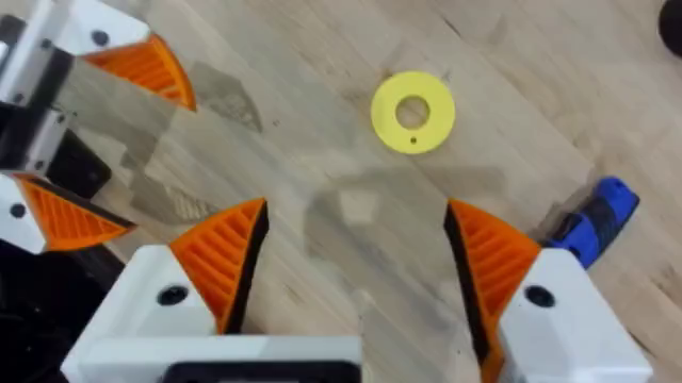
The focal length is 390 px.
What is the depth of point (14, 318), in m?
1.23
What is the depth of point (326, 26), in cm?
42.7
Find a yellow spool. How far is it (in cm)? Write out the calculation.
Location: (410, 84)
Edges: (371, 112), (455, 112)
Size in pixels = 455 - 371 = 84 px
Real size ≈ 8.9 cm
Depth = focal length * real size / size in pixels = 390 * 8.9 / 84 = 41.3 cm
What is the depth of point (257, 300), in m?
0.45
